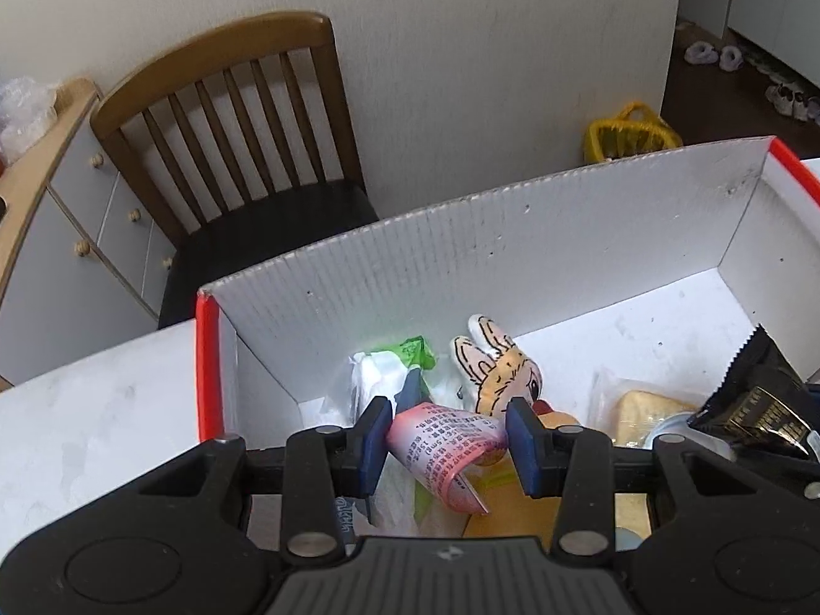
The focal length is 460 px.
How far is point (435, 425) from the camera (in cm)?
13.4
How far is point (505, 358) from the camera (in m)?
0.210
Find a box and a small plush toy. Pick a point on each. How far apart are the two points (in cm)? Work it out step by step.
Box: at (640, 268), depth: about 24.3 cm
Small plush toy: at (496, 369), depth: about 20.7 cm
Difference in the image plane: about 9.8 cm
Depth difference = 24.3 - 20.7 = 3.6 cm
Distance = sqrt(difference in the image plane^2 + depth difference^2) = sqrt(9.8^2 + 3.6^2) = 10.4 cm
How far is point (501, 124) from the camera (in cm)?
104.3
